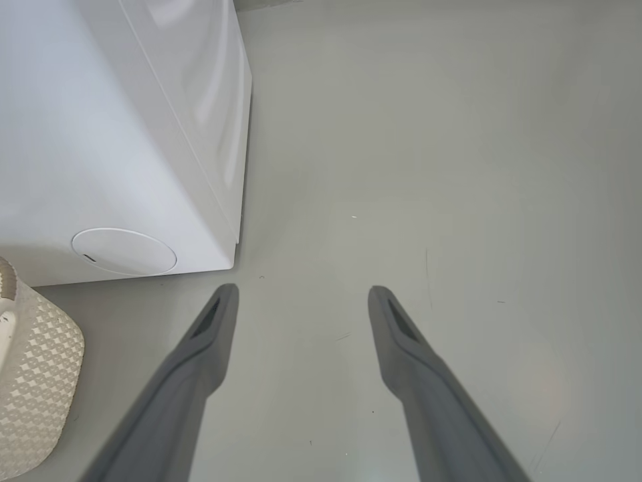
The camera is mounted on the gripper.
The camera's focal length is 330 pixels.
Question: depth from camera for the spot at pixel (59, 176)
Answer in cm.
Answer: 23.7 centimeters

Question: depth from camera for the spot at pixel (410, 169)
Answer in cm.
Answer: 47.2 centimeters

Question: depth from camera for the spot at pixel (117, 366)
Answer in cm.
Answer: 36.2 centimeters

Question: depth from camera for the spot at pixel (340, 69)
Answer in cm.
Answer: 60.5 centimeters

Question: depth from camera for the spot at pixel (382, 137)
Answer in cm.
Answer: 50.8 centimeters

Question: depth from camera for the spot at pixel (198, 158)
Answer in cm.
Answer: 30.1 centimeters

